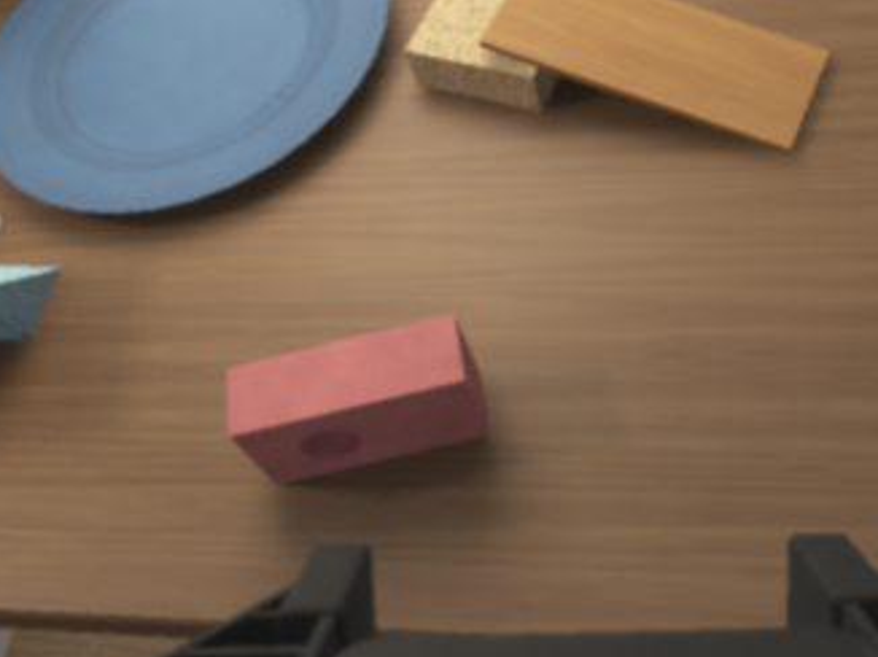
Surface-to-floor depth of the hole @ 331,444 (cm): 0.9
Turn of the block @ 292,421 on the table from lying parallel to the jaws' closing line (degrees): 9
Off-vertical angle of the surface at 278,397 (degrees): 90
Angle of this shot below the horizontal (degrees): 56
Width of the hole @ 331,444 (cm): 2.5
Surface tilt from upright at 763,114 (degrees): 79
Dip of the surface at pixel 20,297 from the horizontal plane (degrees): 90
